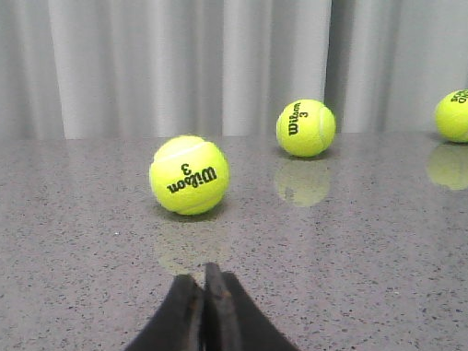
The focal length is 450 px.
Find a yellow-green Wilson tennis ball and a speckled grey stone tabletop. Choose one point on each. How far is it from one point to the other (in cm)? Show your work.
Yellow-green Wilson tennis ball: at (190, 174), depth ~ 33.8 cm
Speckled grey stone tabletop: at (37, 277), depth ~ 28.9 cm
Difference in the image plane ~ 11.8 cm
Depth difference = 33.8 - 28.9 = 4.9 cm
Straight-line distance = sqrt(difference in the image plane**2 + depth difference**2) = sqrt(11.8**2 + 4.9**2) = 12.8 cm
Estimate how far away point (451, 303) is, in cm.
25.8
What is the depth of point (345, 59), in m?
0.61
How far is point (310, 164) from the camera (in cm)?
49.5
